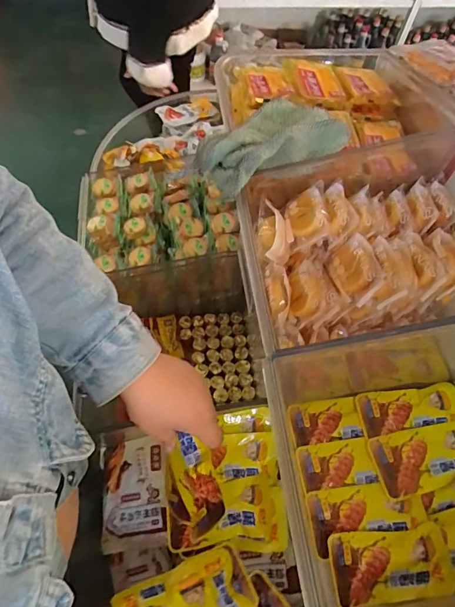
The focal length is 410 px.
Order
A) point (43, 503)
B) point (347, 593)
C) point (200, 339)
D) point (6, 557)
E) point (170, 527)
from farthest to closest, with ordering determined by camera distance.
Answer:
point (200, 339) → point (170, 527) → point (347, 593) → point (43, 503) → point (6, 557)

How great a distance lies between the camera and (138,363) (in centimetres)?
38.2

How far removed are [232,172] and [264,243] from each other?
97 millimetres

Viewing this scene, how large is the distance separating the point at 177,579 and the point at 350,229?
0.438 meters

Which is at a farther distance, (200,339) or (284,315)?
(200,339)

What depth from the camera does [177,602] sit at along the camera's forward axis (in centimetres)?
40.7

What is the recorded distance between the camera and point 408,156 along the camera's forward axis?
0.572m

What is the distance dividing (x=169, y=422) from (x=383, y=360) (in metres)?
0.319

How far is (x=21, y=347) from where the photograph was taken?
10.61 inches

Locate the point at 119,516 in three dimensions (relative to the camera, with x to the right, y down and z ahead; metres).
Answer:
(-0.149, 0.295, 0.567)

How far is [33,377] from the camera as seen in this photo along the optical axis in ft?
0.925

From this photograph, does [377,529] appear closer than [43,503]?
No

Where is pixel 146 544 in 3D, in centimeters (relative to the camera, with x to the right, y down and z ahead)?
(-10.8, 32.3, 54.8)

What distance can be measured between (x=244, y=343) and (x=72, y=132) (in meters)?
1.880

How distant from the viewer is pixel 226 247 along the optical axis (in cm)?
68.5

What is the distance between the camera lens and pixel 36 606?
23.9 centimetres

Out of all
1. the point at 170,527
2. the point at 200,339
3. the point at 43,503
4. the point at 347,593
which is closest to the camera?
the point at 43,503

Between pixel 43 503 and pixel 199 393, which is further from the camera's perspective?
pixel 199 393

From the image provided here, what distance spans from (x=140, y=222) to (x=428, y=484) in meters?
0.591

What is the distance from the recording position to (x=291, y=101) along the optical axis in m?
0.601

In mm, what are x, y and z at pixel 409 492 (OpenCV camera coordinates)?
(217, 226, 489)

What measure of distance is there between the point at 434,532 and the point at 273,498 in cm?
18.7

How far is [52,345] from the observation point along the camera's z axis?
37.1 cm
